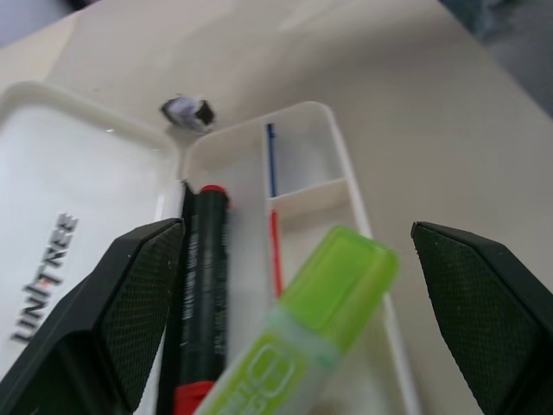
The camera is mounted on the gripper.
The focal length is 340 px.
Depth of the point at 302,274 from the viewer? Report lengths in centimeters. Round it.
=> 11 centimeters
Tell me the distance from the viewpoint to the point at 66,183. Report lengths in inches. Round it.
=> 6 inches
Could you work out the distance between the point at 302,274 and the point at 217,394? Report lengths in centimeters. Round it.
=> 4 centimeters
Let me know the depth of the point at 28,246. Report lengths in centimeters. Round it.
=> 13 centimeters
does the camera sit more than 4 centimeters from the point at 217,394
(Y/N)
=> Y
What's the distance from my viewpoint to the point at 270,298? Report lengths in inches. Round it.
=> 6 inches
